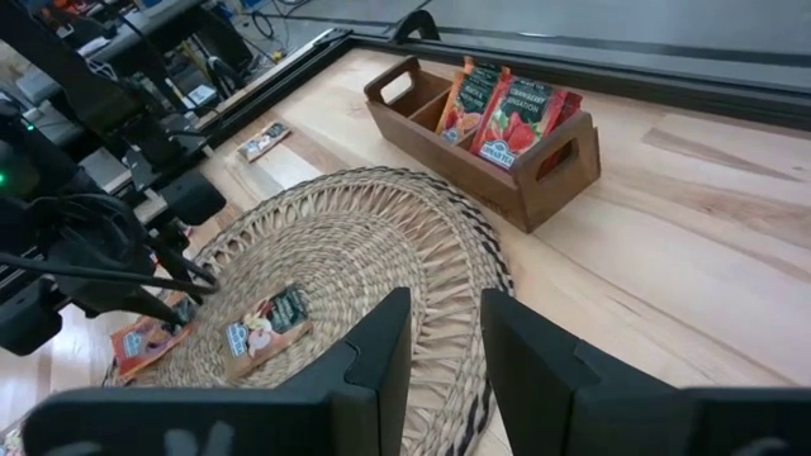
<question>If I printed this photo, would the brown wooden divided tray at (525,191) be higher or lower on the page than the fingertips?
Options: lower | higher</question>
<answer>higher</answer>
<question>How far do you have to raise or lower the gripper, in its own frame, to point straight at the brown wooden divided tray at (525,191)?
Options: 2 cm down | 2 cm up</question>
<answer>2 cm down</answer>
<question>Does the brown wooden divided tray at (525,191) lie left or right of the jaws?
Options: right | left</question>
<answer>right</answer>
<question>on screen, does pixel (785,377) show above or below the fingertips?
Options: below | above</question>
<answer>below</answer>
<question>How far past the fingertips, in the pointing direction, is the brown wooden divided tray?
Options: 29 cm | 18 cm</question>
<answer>18 cm</answer>
